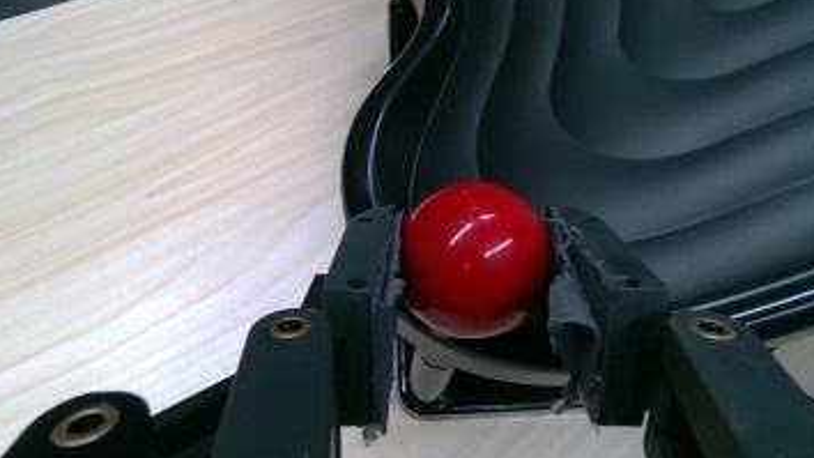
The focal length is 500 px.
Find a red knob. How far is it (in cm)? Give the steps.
Location: (474, 258)
Edges: (475, 182), (475, 337)
Size in the image = 337 - 182 = 155 px
Real size ≈ 2.9 cm
Depth = focal length × real size / size in the image = 500 × 2.9 / 155 = 9.4 cm
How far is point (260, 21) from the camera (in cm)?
33.4
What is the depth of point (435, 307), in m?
0.094
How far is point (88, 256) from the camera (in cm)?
24.4
